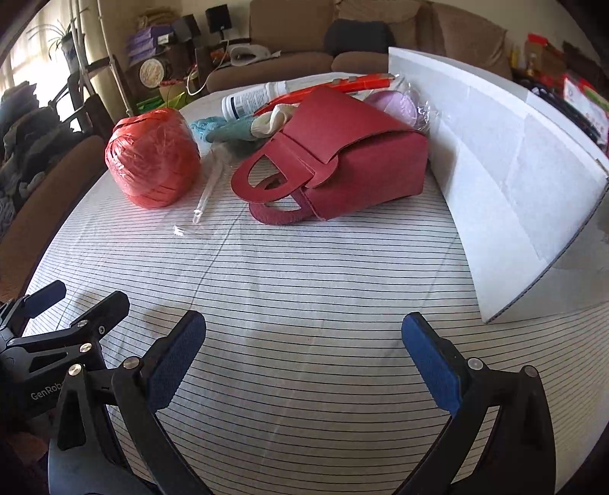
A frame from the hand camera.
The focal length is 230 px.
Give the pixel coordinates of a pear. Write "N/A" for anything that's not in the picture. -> N/A
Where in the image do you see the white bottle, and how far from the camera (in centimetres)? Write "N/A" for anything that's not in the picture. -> column 255, row 101, 26 centimeters
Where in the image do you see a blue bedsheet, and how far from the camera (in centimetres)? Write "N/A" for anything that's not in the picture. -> N/A
